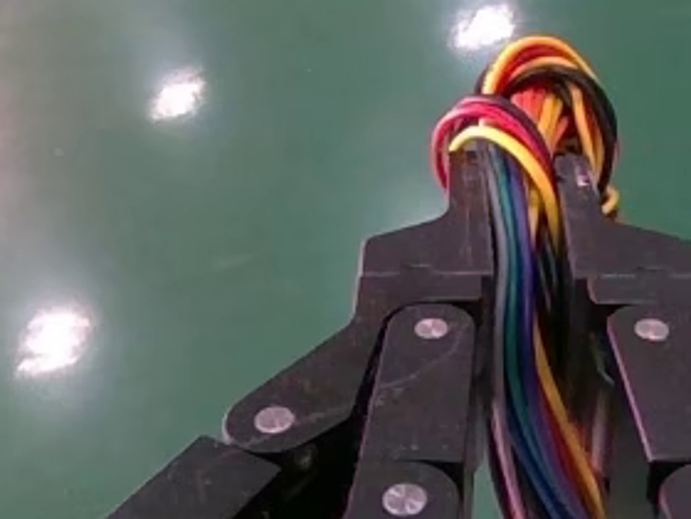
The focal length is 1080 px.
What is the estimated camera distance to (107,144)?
2.422 m

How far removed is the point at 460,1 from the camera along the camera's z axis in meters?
2.396

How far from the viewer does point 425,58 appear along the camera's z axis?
7.463 ft

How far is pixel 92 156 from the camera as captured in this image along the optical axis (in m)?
2.408

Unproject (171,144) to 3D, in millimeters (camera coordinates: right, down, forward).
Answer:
(-366, -249, 2340)

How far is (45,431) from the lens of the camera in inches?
73.06

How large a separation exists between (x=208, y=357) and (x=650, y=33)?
3.505ft

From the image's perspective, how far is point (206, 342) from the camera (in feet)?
6.143

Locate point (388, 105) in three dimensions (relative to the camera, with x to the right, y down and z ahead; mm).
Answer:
(93, -318, 2198)

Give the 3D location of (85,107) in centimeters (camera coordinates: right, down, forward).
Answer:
(-60.3, -36.0, 257.2)

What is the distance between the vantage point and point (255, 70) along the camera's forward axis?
8.056 ft

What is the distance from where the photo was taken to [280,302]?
1.886 meters

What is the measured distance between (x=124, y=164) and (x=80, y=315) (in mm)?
436

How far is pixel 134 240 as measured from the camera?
7.036 ft
